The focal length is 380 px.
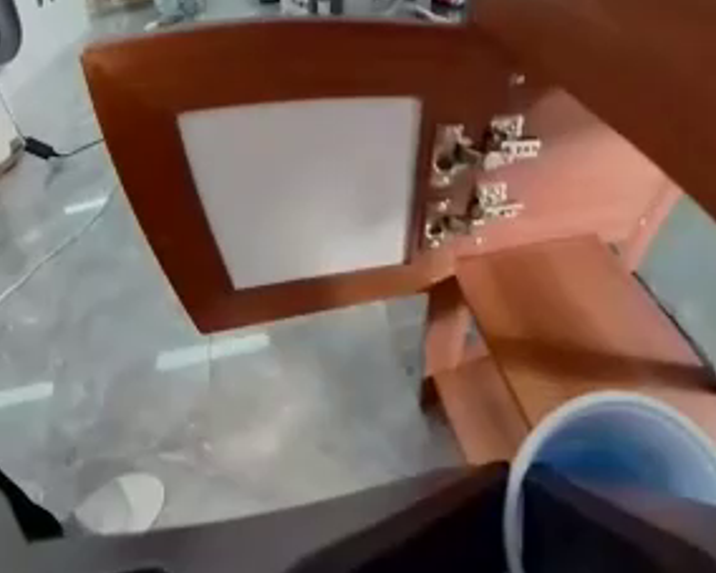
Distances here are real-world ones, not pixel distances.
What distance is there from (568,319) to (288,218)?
12.06 inches

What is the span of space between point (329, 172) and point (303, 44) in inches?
4.14

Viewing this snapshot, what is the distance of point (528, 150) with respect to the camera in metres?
0.320

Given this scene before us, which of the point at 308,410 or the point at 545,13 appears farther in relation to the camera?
the point at 308,410

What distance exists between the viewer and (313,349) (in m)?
0.848

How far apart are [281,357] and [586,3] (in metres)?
0.812

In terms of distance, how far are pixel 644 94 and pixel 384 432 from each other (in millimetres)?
711

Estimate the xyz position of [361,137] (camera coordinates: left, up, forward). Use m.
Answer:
(0.002, 0.115, 0.295)

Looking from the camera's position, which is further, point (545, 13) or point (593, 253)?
point (593, 253)

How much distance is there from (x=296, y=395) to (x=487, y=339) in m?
0.512

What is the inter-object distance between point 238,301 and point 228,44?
25.2 centimetres

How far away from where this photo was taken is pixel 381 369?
800 millimetres

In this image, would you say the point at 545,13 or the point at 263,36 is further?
the point at 263,36

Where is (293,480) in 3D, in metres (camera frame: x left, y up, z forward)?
(0.132, -0.344, 0.687)

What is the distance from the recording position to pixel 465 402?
0.626 metres

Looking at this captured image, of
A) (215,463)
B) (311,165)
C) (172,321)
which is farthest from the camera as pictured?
(172,321)

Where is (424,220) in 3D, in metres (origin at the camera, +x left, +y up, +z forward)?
(-0.064, 0.066, 0.376)

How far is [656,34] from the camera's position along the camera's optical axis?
0.091m

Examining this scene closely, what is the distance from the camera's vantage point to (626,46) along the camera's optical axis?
109mm

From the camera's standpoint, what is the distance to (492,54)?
250 mm

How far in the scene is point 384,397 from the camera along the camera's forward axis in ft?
2.509

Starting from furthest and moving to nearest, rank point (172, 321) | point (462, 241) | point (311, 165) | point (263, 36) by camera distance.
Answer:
1. point (172, 321)
2. point (462, 241)
3. point (311, 165)
4. point (263, 36)

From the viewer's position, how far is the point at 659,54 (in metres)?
0.093
